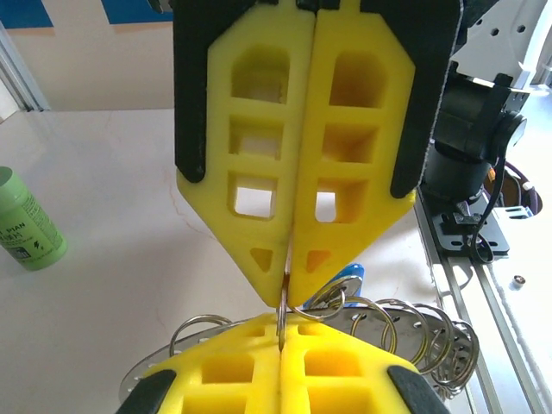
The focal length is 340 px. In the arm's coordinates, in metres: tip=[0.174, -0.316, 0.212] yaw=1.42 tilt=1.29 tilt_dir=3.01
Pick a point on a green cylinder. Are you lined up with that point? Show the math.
Green cylinder: at (29, 236)
Spot straight below the gripper: (282, 332)
Offset right in the picture ≈ -0.266 m
Offset up in the picture ≈ 0.189 m
Picture right, in the arm's axes = (cos(yaw), sin(yaw)) = (cos(1.42), sin(1.42)) = (0.150, 0.989)
Picture up, in the arm's axes = (-sin(yaw), cos(yaw)) = (-0.989, 0.150)
Move = offset right × picture right + offset up × picture up = -0.266 × (0.150, 0.989) + 0.189 × (-0.989, 0.150) = (-0.227, -0.235) m
Goal = tip + move = (0.174, -0.316) + (-0.227, -0.235) = (-0.053, -0.551) m
Length of the move = √((-0.227)² + (-0.235)²) = 0.327 m
Lined up (within 0.02 m)? 0.327 ≥ 0.02, so no
